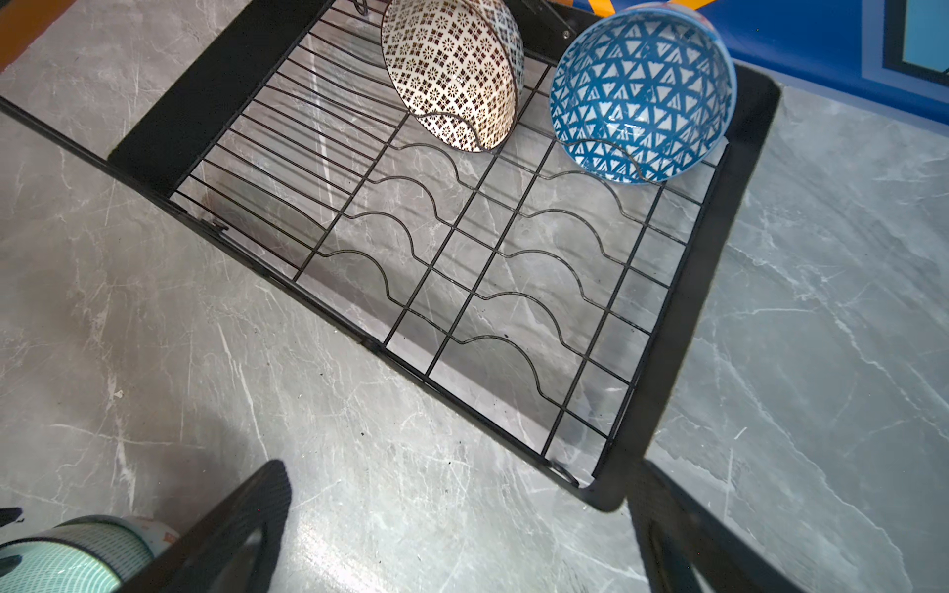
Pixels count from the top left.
Q: Is the TCP nearer the white lattice bowl near 452,46 or the dish rack near 519,278?
A: the dish rack
Q: Is the blue bowl near 644,87 at a distance of less than 57 centimeters from the tips of the gripper fingers?
A: yes
